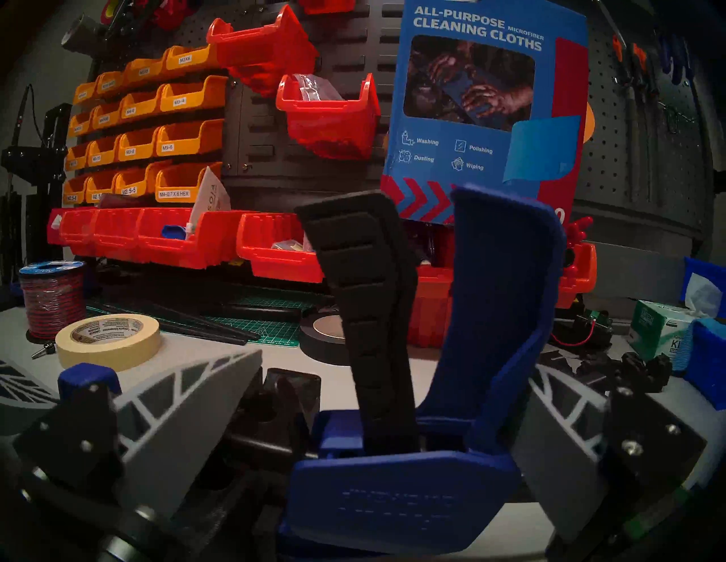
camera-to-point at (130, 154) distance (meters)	0.416
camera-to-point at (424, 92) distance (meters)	0.221
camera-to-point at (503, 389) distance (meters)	0.066
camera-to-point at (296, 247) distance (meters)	0.381
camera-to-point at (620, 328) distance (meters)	0.443
